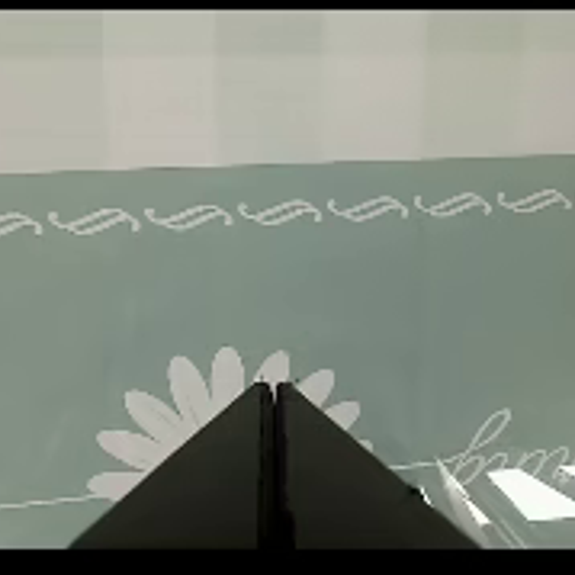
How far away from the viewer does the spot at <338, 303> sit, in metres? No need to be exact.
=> About 0.31 metres.
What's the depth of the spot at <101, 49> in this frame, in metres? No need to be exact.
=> It's 0.27 metres away.
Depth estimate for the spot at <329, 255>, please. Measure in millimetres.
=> 307 millimetres or so.
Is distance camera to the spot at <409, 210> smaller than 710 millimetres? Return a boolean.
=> True
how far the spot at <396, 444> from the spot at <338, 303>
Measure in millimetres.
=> Roughly 71 millimetres.
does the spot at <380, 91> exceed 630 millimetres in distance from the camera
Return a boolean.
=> False
